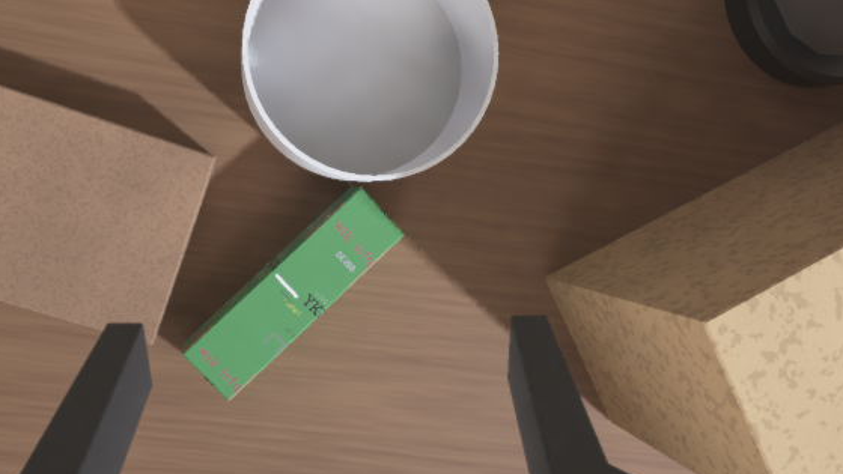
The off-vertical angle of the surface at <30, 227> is 90 degrees.
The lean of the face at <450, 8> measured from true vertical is 2 degrees.
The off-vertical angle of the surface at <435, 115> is 90 degrees.
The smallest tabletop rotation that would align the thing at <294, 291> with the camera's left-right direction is 43 degrees.
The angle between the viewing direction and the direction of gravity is 13 degrees.
